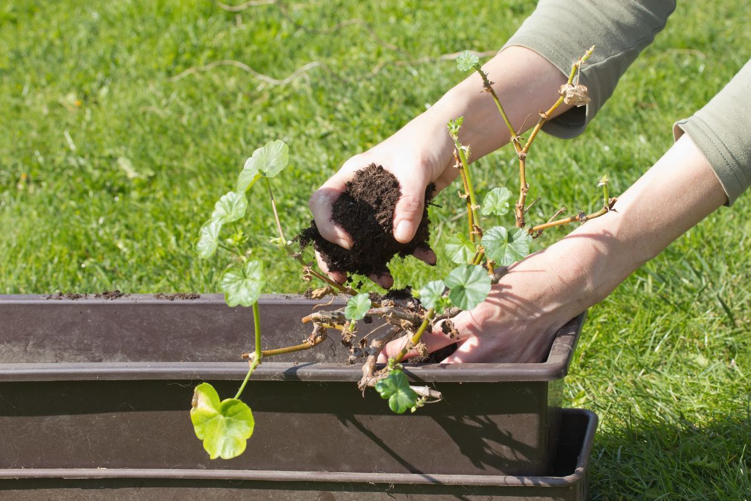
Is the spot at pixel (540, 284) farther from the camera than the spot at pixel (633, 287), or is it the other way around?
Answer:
The spot at pixel (633, 287).
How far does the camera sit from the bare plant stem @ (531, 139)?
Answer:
839 millimeters.
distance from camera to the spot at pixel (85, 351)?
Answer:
1006 millimeters.
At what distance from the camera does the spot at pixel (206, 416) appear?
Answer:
743 millimeters.
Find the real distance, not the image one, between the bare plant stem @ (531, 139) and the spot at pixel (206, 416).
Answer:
293 millimeters.
